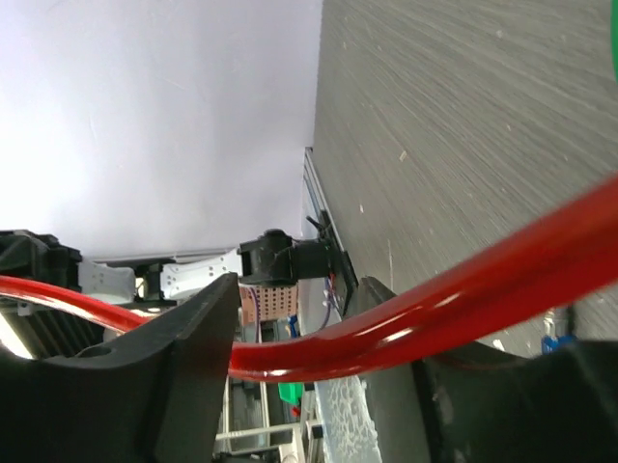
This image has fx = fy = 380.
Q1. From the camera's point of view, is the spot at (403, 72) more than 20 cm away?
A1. Yes.

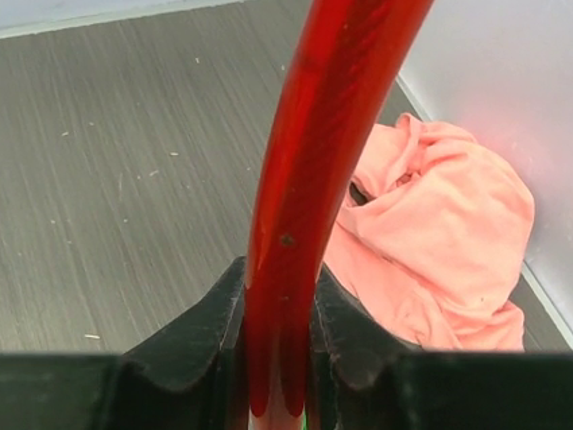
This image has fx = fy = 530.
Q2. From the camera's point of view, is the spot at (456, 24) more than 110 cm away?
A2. No.

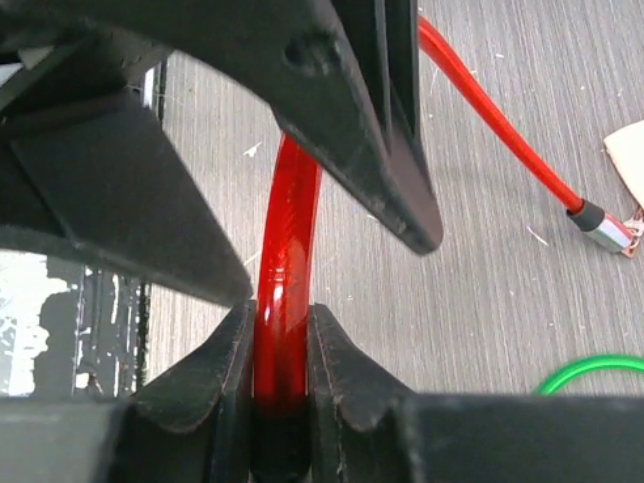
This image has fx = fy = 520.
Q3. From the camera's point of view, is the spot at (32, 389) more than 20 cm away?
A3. Yes.

